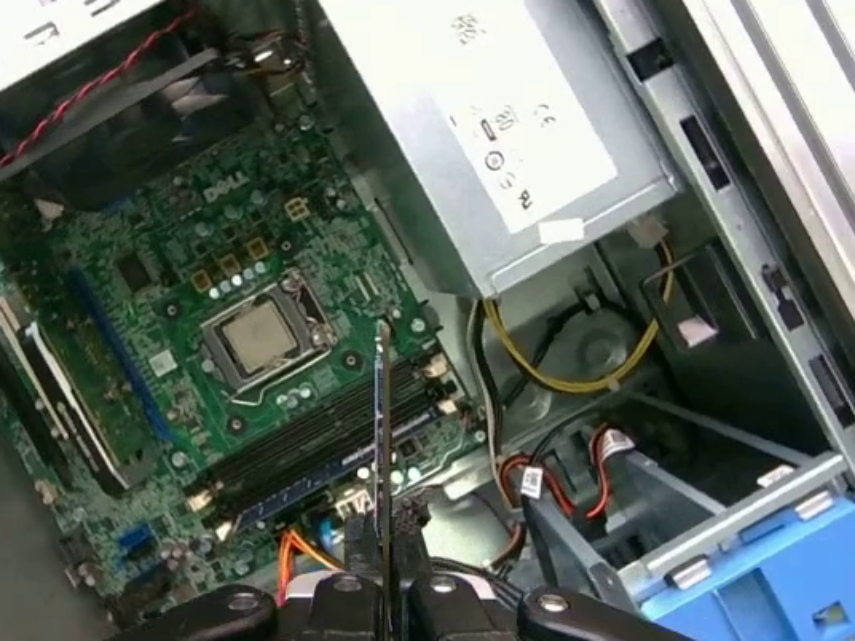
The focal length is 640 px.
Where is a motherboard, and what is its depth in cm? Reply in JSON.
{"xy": [165, 343], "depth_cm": 36.1}
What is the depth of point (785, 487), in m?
0.212
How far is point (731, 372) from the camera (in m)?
0.271
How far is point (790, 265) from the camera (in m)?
0.208
